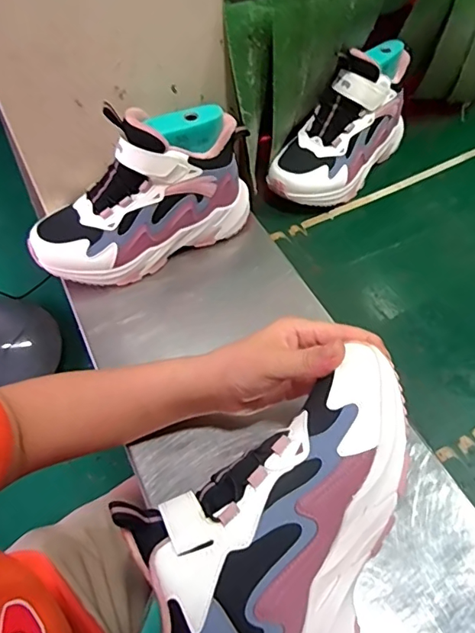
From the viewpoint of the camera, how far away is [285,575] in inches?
11.14

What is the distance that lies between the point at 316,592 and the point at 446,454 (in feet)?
0.753

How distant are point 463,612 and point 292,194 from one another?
1.502 ft

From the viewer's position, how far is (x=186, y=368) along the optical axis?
1.265ft

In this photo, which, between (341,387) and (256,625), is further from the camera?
(341,387)

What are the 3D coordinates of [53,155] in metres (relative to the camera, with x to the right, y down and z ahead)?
(-0.184, -0.162, 0.502)

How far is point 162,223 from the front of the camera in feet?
1.729

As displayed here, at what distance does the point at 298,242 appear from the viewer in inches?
24.31

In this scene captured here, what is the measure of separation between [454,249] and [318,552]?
44.6cm

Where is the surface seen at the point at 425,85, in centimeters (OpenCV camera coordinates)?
(26.4, -32.5, 70.3)

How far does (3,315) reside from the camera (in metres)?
1.459

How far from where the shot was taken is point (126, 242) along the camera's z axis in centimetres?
52.0

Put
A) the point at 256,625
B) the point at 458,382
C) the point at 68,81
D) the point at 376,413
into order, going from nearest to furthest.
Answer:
the point at 256,625, the point at 376,413, the point at 68,81, the point at 458,382

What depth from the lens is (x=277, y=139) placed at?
0.624m

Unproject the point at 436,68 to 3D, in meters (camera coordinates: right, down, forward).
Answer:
(0.271, -0.338, 0.681)

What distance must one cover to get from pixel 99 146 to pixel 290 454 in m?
0.376

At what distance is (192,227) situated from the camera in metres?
0.547

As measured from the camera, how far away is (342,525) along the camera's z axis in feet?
0.980

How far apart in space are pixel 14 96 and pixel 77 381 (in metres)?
0.263

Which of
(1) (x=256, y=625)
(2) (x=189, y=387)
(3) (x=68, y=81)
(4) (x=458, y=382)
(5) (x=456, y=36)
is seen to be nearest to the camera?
(1) (x=256, y=625)

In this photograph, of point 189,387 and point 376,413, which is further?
point 189,387

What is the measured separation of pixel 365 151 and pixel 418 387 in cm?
31.6

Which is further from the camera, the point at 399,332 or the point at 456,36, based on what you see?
the point at 456,36
